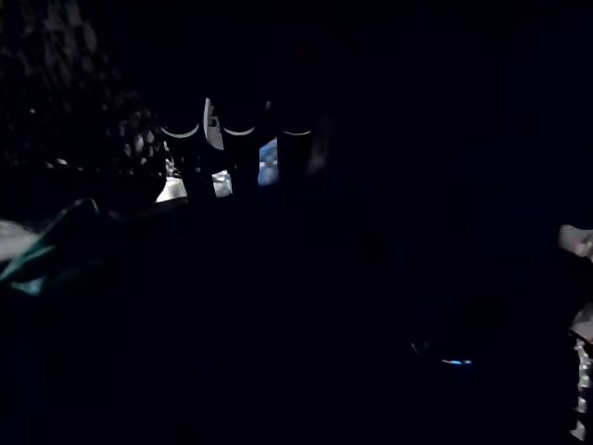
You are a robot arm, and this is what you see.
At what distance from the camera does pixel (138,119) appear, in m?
0.063 m

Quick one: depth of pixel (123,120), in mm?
62 mm

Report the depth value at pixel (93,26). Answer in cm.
4.9 cm

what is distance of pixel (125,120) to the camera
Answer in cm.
6.2 cm

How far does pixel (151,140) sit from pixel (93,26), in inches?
0.9 in

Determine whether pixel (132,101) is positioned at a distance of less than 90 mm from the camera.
yes

